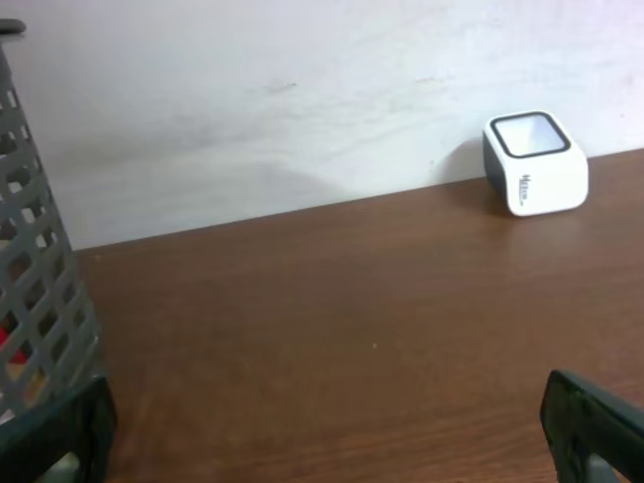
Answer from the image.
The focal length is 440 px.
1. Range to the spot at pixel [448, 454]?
Depth: 0.268 metres.
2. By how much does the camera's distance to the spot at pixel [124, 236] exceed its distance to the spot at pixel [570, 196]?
It's 0.185 metres farther away.
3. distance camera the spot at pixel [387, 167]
0.621 metres, roughly.
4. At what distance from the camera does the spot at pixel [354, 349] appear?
About 0.366 metres.
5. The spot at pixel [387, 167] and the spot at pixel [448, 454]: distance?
About 0.426 metres apart.
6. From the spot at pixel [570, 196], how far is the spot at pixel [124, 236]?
The distance is about 0.614 metres.
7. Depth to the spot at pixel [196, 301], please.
Its depth is about 0.479 metres.
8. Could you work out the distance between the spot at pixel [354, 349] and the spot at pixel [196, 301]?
The distance is about 0.202 metres.
